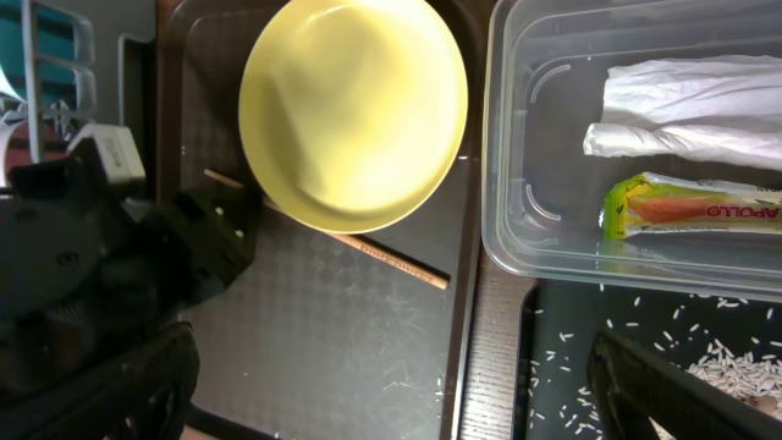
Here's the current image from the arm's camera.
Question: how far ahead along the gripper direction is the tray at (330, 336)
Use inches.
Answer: The forward distance from the fingertips along the tool axis to the tray at (330, 336) is 7.6 in.

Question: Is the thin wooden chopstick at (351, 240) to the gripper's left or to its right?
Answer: To center on the thin wooden chopstick at (351, 240), the arm must translate left.

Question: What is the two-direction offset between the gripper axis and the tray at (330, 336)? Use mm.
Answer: To line the gripper up with the tray at (330, 336) in its own frame, it should move 50 mm to the left and 161 mm down.

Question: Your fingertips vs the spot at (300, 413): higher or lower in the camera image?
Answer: The fingertips are higher in the camera image.

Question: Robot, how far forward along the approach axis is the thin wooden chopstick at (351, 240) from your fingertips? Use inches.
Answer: Only counting the approach direction, the thin wooden chopstick at (351, 240) is forward of the fingertip plane by 8.3 in.

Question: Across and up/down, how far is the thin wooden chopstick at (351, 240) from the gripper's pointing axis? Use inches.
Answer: The in-plane displacement from the gripper axis to the thin wooden chopstick at (351, 240) amounts to 1.2 in to the left and 3.1 in down.

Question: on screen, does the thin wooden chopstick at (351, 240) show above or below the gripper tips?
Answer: In the photo, the thin wooden chopstick at (351, 240) is above the gripper tips.

